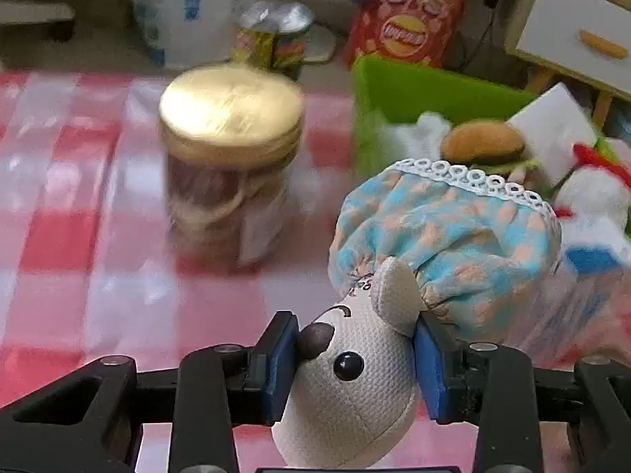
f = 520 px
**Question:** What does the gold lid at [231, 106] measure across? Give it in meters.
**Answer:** The gold lid at [231, 106] measures 0.079 meters across.

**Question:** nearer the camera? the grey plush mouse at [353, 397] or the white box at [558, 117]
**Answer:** Of the grey plush mouse at [353, 397] and the white box at [558, 117], nearest the camera position is the grey plush mouse.

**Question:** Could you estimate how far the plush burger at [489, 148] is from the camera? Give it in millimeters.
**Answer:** From the lens, the plush burger at [489, 148] is about 382 millimeters away.

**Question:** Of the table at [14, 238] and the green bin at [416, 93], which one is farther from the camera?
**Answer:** Between the green bin at [416, 93] and the table at [14, 238], the greater distance from the camera belongs to the green bin.

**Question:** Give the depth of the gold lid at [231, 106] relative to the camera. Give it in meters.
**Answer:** The range from the camera to the gold lid at [231, 106] is 0.279 meters.

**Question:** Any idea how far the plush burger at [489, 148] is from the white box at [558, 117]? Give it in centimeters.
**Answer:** The Euclidean distance from the plush burger at [489, 148] to the white box at [558, 117] measures 11.7 centimeters.

